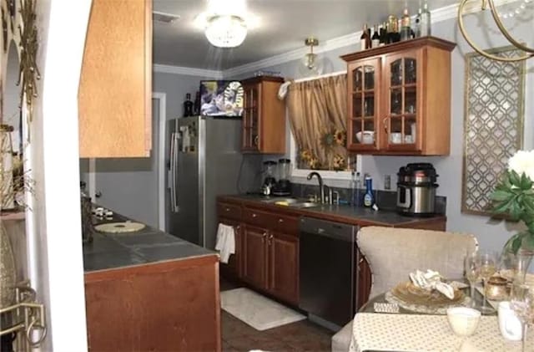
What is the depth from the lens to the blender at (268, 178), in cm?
508.6
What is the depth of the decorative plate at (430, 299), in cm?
172.8
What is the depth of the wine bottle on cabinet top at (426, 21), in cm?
335.4
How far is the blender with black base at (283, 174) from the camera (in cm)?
494.5
